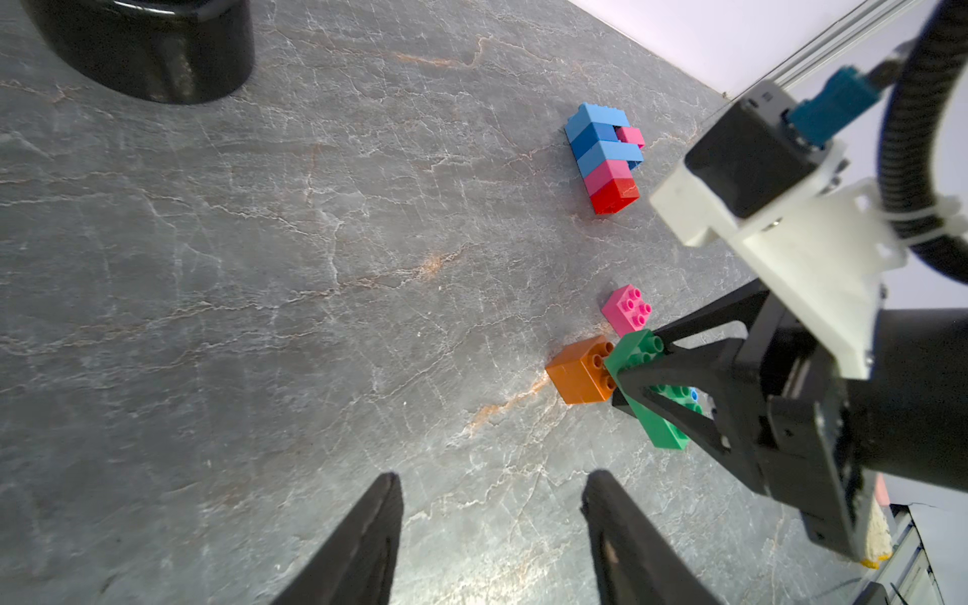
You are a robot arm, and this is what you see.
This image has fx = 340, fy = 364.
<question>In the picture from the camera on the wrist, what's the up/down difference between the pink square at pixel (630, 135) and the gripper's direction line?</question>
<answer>I'd say 0.070 m up.</answer>
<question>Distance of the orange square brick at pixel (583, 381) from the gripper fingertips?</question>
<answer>About 0.151 m.</answer>
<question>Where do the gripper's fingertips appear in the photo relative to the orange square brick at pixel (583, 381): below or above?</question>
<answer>The gripper's fingertips appear below the orange square brick at pixel (583, 381) in the photo.</answer>
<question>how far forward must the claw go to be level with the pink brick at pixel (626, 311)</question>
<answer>Approximately 0.196 m.</answer>
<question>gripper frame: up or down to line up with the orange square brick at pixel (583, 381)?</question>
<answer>The gripper should go down.</answer>
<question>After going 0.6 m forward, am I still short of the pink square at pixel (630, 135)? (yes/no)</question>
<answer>no</answer>
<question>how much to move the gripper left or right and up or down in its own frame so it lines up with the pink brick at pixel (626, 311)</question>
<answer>The gripper should go 0.120 m right and 0.055 m down.</answer>
